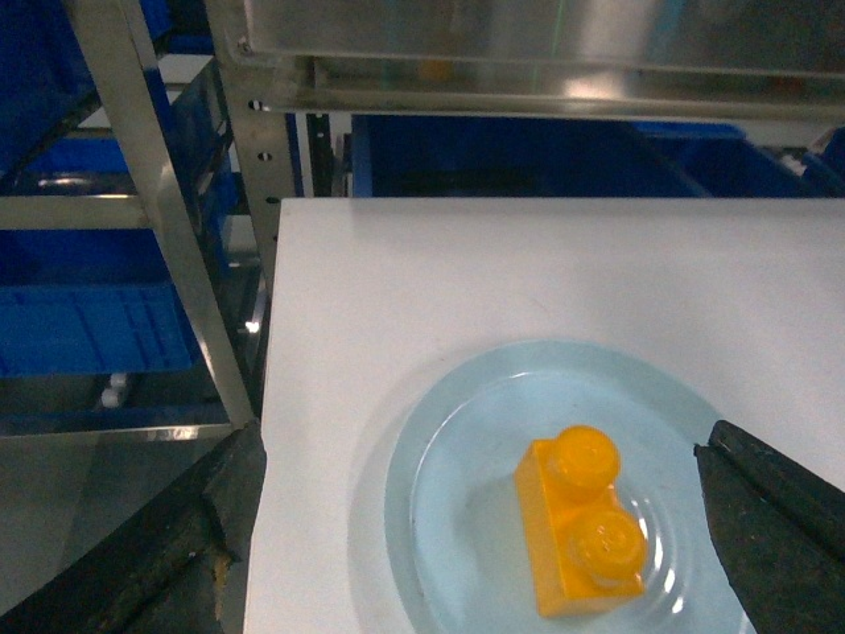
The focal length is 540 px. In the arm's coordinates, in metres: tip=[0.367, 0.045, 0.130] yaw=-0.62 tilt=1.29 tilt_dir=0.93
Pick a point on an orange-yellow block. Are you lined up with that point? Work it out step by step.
Orange-yellow block: at (588, 548)
Spot straight below the gripper: below the image
Gap right in the image ~ 0.052 m
Gap up in the image ~ 0.019 m
Image right, in the arm's axes = (cos(yaw), sin(yaw)) = (cos(-0.62), sin(-0.62)) = (0.814, -0.581)
Image up, in the arm's axes = (-sin(yaw), cos(yaw)) = (0.581, 0.814)
Move = gap right * image right + gap up * image up = 0.052 * (0.814, -0.581) + 0.019 * (0.581, 0.814) = (0.053, -0.015) m
New position = tip + move = (0.367, 0.045) + (0.053, -0.015) = (0.420, 0.030) m
Distance to move = sqrt(0.053**2 + (-0.015)**2) = 0.055 m
Lined up (within 0.02 m)? 0.055 >= 0.02, so no
